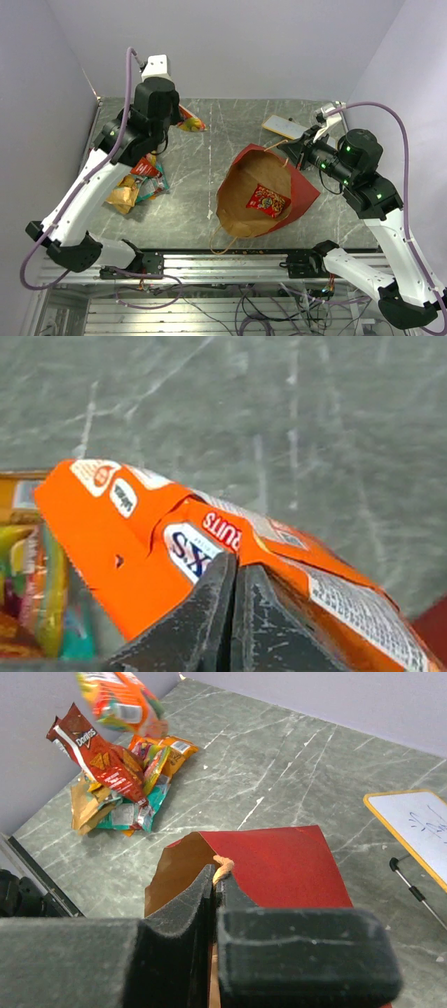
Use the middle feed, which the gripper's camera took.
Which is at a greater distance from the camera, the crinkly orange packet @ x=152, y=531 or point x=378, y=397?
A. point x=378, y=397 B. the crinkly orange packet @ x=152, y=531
A

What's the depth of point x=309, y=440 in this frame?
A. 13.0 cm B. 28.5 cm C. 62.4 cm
C

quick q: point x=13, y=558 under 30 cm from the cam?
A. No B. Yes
A

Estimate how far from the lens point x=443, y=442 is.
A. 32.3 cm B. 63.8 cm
B

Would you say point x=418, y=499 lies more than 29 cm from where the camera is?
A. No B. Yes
B

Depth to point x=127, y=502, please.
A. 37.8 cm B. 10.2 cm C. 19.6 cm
C

